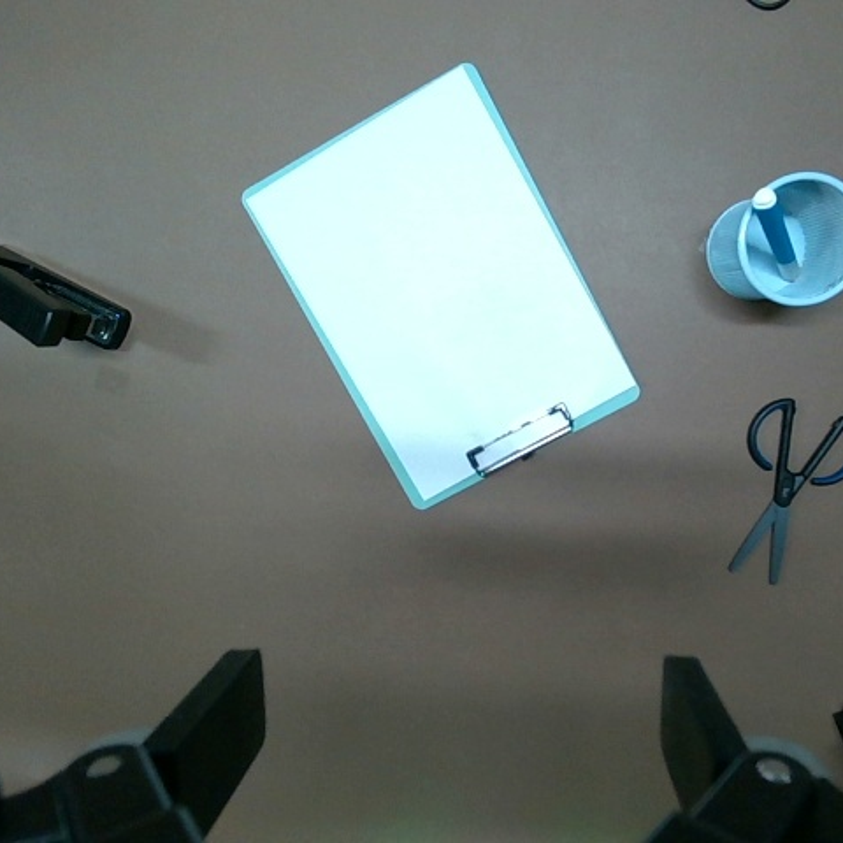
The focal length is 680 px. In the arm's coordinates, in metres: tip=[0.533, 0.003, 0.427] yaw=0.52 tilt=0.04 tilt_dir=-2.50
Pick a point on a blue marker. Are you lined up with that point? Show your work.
Blue marker: pixel (771, 230)
Spot straight below the gripper: (515, 434)
Error right in the image: about 0.187 m
Error up in the image: about 0.155 m
Image right, in the arm's axes = (cos(yaw), sin(yaw)) = (cos(0.52), sin(0.52)) = (0.868, 0.497)
Image up, in the arm's axes = (-sin(yaw), cos(yaw)) = (-0.497, 0.868)
Move = error right * image right + error up * image up = 0.187 * (0.868, 0.497) + 0.155 * (-0.497, 0.868) = (0.085, 0.227) m
Goal = tip + move = (0.533, 0.003) + (0.085, 0.227) = (0.618, 0.230) m
Length of the move = sqrt(0.085^2 + 0.227^2) = 0.242 m
Lined up (within 0.02 m)? 0.242 >= 0.02, so no
